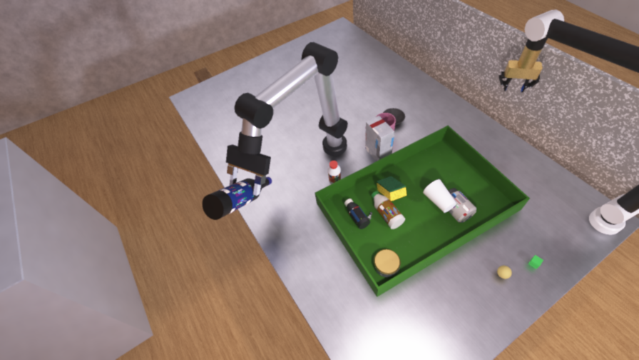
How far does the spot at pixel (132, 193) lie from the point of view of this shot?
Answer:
2.48 m
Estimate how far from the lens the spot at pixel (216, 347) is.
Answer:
1.83 m
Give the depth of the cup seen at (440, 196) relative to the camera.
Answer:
1.13 m
